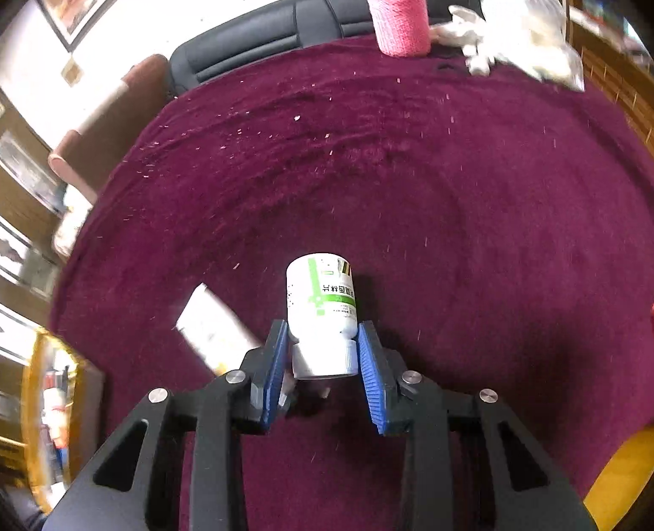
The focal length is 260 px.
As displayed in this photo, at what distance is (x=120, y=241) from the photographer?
0.243 meters

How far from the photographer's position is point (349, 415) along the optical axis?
0.376 ft

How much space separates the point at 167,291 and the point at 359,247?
155 mm

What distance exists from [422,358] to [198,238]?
0.186 m

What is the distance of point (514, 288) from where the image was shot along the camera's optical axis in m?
0.117

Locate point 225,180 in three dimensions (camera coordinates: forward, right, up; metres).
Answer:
(0.221, -0.093, 0.079)

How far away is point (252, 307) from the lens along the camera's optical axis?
0.155 m

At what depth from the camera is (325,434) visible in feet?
0.369

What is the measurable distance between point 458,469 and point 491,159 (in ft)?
0.661

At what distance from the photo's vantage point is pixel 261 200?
0.194 m

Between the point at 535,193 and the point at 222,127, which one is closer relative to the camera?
the point at 535,193

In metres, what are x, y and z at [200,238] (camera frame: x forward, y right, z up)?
(0.196, -0.104, 0.022)

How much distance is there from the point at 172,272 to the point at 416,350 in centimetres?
19.0

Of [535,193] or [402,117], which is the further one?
[402,117]

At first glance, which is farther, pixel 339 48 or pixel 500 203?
pixel 339 48

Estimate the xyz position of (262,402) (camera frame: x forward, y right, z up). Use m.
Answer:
(0.067, -0.019, -0.040)

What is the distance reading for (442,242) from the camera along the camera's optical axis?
0.141 m

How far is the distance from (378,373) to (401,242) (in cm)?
8.8

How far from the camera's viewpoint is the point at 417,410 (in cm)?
6.1

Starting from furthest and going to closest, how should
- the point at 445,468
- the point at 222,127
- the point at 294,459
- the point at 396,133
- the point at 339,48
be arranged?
1. the point at 339,48
2. the point at 222,127
3. the point at 396,133
4. the point at 294,459
5. the point at 445,468

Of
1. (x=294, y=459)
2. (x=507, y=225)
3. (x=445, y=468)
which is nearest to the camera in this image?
(x=445, y=468)

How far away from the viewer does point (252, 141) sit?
0.783 feet

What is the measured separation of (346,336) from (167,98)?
174.6 centimetres
